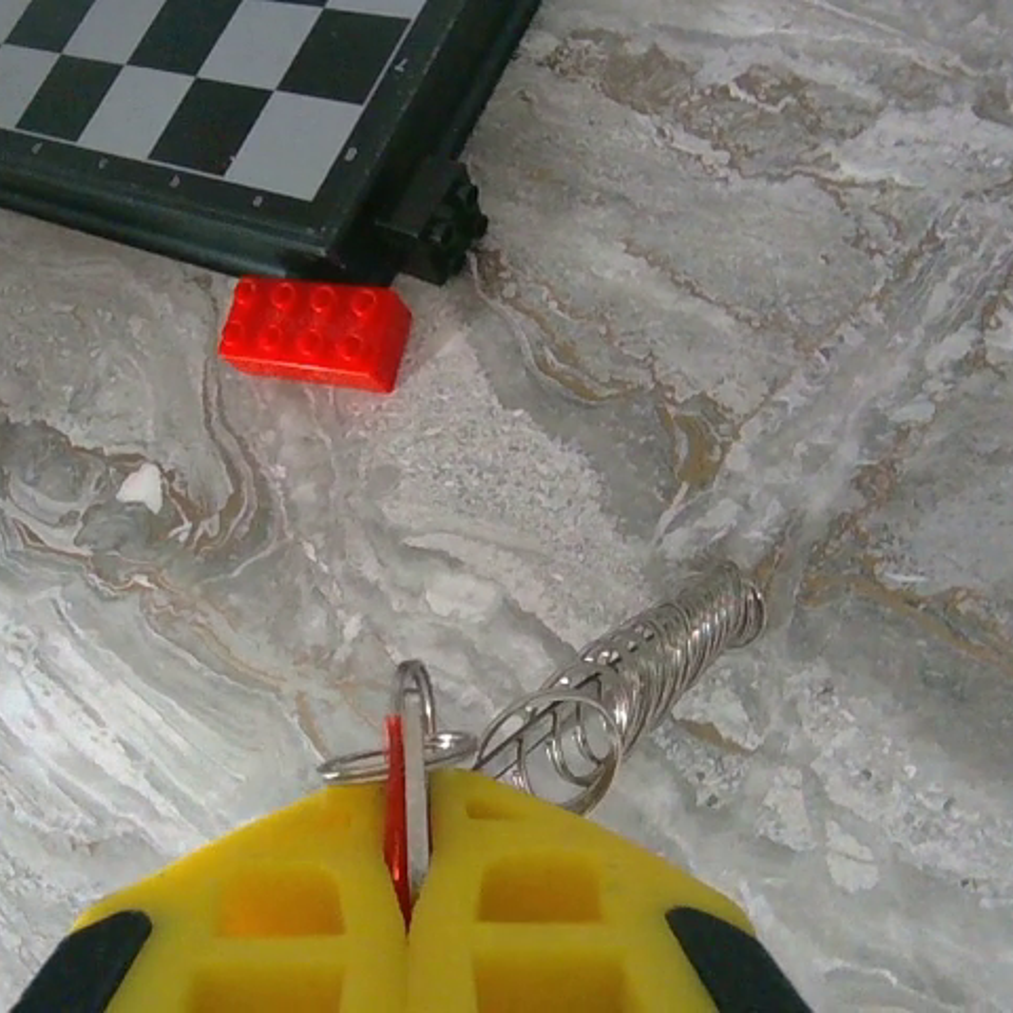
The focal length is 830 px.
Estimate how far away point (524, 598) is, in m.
0.254
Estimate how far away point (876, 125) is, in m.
0.269
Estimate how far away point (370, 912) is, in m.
0.064
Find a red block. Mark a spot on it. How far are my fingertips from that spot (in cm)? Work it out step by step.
Where the fingertips would meet: pixel (406, 819), depth: about 9.3 cm
Red block: pixel (340, 336), depth: about 28.2 cm
Forward = object depth - fingertip depth = 28.2 - 9.3 = 18.9 cm
Right of the fingertips: about -2.0 cm
Down from the fingertips: about -9.4 cm
Distance = sqrt(forward^2 + right^2 + down^2) = sqrt(18.9^2 + (-2.0)^2 + (-9.4)^2) = 21.2 cm
